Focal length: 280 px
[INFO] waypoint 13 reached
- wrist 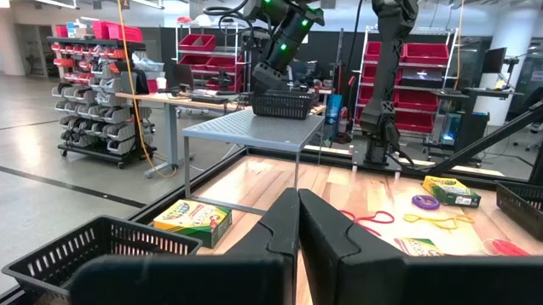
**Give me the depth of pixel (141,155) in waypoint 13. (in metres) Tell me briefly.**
About 2.88 m from the camera.

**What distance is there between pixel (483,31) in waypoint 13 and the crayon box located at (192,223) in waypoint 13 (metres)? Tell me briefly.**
Around 4.66 m, point to point.

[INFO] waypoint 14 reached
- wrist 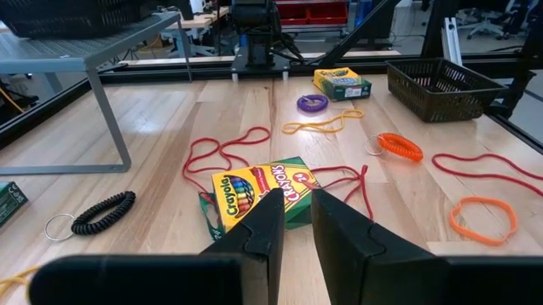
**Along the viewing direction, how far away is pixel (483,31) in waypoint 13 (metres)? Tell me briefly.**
Looks like 3.62 m.

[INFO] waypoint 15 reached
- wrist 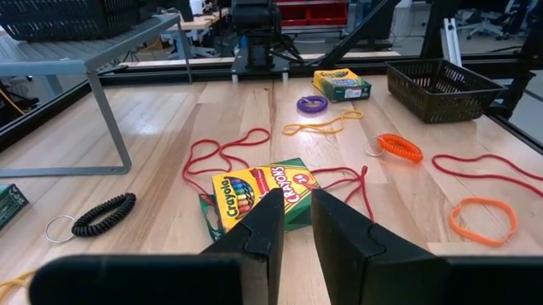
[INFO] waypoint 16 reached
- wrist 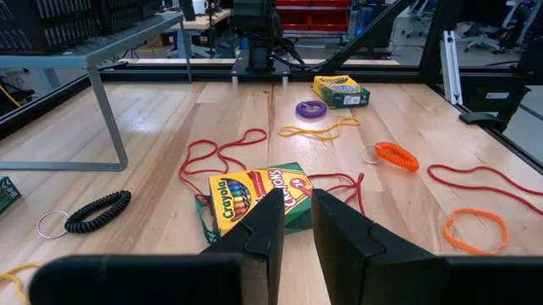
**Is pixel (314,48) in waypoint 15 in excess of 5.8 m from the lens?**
no

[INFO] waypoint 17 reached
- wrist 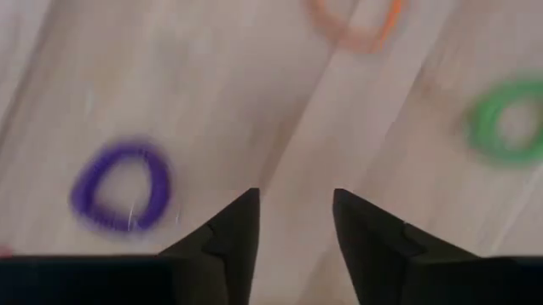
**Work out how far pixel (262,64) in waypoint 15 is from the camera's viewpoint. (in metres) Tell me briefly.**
Roughly 0.59 m from the viewpoint.

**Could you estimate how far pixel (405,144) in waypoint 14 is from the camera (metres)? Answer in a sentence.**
The depth is 0.35 m.

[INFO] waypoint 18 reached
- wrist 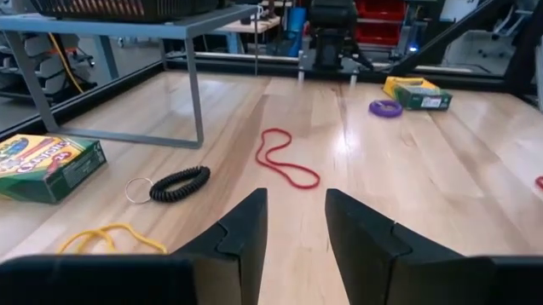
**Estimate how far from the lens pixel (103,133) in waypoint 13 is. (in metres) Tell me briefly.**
Approximately 2.63 m.

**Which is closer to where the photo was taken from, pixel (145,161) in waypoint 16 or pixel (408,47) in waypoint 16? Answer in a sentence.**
Pixel (145,161) in waypoint 16 is nearer the lens.

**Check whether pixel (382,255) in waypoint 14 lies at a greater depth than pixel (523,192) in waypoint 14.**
no

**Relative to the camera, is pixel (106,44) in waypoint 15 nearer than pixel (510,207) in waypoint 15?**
no

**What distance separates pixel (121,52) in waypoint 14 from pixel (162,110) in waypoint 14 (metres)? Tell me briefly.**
Just about 0.16 m.

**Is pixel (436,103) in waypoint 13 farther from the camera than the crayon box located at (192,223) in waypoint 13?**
yes

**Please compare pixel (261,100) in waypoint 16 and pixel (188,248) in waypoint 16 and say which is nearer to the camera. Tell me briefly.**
pixel (188,248) in waypoint 16

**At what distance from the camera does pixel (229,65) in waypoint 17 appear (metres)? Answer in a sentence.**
I'd say 0.14 m.

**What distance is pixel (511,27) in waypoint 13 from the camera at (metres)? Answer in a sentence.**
The camera is 3.49 m from pixel (511,27) in waypoint 13.

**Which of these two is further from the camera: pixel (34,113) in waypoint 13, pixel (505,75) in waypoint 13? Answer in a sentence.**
It would be pixel (34,113) in waypoint 13.

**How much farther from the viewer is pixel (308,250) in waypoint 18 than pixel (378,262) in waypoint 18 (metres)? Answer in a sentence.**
That's about 0.15 m.

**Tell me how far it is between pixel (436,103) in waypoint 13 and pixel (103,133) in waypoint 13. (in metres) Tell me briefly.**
Somewhere around 3.85 m.

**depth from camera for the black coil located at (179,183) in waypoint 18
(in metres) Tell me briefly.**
Close to 0.27 m.

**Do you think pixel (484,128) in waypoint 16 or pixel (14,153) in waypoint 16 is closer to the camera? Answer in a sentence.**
Pixel (14,153) in waypoint 16 is closest.

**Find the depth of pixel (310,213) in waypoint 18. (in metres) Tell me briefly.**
About 0.24 m from the camera.

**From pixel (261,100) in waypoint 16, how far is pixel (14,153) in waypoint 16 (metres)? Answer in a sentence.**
I'd say 0.37 m.

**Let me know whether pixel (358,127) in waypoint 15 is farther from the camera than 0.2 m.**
yes

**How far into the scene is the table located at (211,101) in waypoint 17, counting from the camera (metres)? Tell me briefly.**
0.14 m from the camera.

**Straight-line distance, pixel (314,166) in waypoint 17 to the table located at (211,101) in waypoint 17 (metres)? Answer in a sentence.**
The distance is about 0.06 m.

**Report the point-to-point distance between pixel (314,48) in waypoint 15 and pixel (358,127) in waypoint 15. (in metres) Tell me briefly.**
About 3.16 m.

